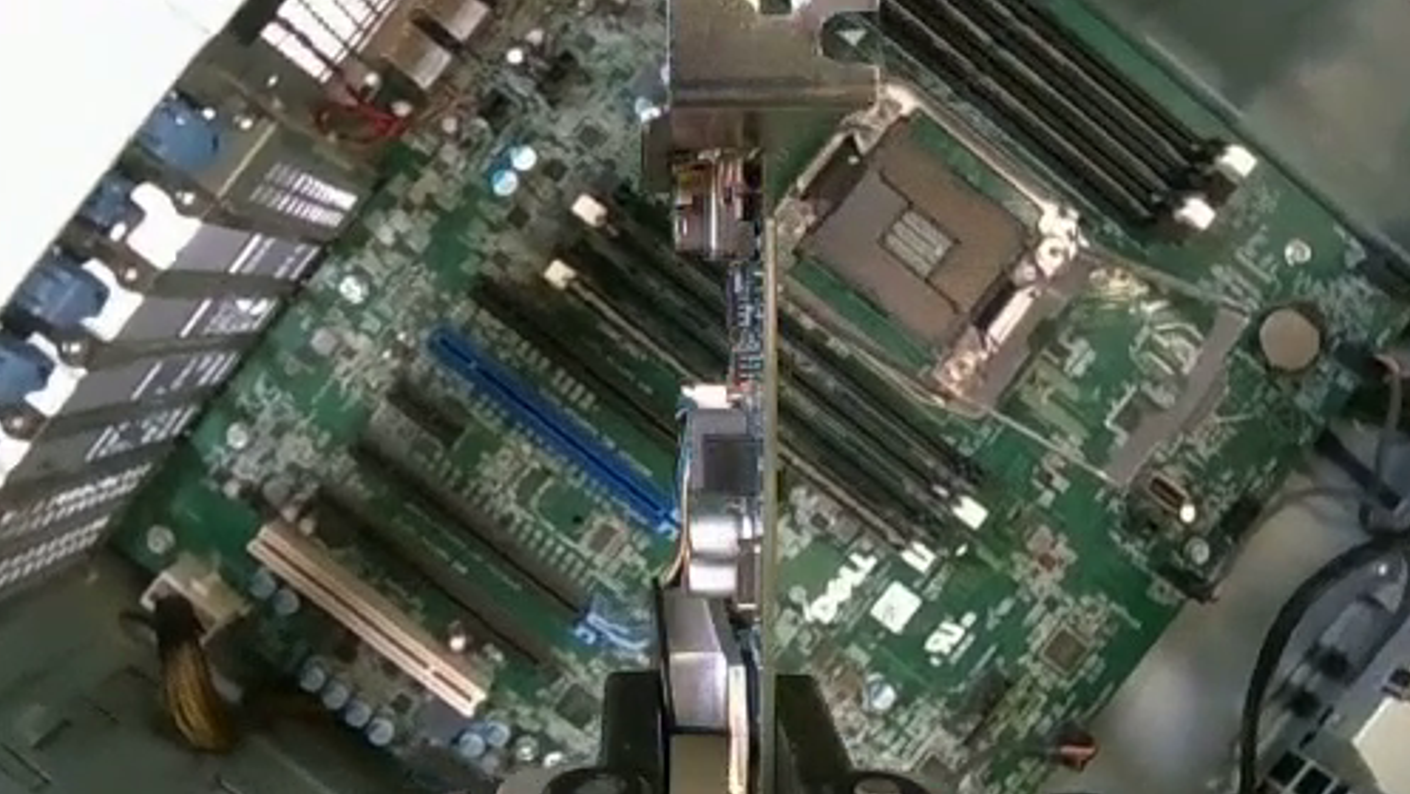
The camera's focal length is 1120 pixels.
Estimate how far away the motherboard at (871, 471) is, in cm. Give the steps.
Actual span ≈ 28.8 cm
Edges: (400, 130), (1135, 663)
Apparent span = √((1135 − 400)² + (663 − 130)²) = 908 px
Distance from the camera = focal length × actual span ÷ apparent span = 1120 × 28.8 ÷ 908 = 35.5 cm
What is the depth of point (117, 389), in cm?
26.9
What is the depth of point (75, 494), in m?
0.291
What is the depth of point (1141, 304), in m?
0.351
